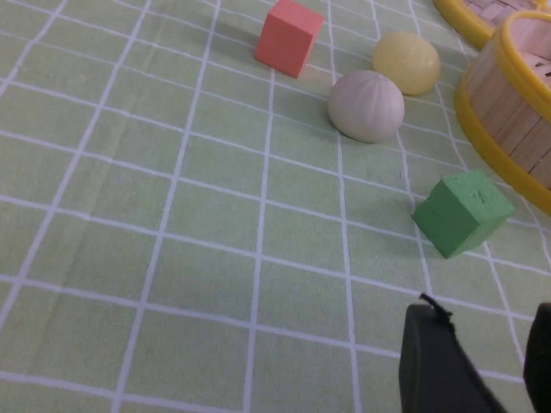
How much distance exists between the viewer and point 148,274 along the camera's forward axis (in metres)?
0.227

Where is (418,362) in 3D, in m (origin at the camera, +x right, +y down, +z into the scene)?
(0.024, 0.026, 0.087)

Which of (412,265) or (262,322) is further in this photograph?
(412,265)

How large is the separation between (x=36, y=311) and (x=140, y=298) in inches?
1.53

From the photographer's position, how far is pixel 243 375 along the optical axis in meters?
0.209

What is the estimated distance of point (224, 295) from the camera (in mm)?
232

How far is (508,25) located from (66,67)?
12.51 inches

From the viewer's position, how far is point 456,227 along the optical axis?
285 mm

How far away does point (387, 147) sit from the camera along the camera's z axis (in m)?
0.354

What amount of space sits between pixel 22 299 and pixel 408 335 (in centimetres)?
15.7

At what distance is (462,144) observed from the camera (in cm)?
38.8

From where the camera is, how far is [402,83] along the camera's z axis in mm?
396

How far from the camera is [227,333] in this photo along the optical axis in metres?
0.220

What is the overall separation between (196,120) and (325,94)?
10.9 cm

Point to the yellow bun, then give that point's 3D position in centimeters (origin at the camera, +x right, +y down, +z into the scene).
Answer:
(407,62), at (9.8, -10.8, 38.7)

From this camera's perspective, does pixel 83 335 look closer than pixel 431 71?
Yes

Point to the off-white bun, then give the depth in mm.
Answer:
(366, 106), 327 mm

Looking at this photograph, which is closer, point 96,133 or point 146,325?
point 146,325

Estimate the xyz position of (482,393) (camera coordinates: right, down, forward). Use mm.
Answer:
(31, 28, 78)
